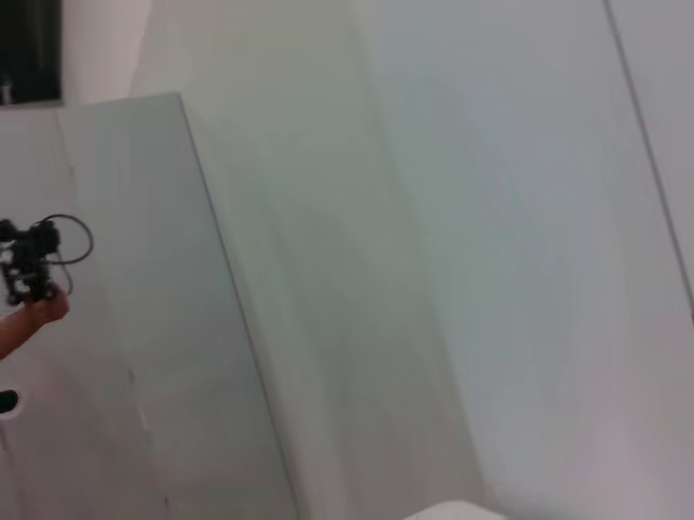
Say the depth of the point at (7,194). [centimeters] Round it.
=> Roughly 183 cm
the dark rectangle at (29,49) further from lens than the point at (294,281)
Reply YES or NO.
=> YES
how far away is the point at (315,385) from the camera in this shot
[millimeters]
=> Roughly 1442 mm
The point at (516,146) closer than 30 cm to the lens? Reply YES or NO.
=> NO
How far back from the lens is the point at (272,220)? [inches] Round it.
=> Roughly 55 in
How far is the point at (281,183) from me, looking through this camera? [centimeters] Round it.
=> Roughly 128 cm
